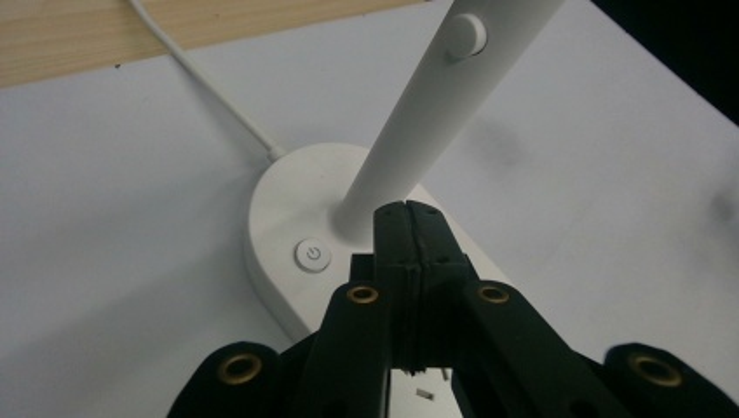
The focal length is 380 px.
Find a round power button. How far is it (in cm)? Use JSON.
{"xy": [312, 256], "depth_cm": 16.7}
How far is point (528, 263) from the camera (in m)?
0.25
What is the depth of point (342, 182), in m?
0.19
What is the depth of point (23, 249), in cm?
16.0
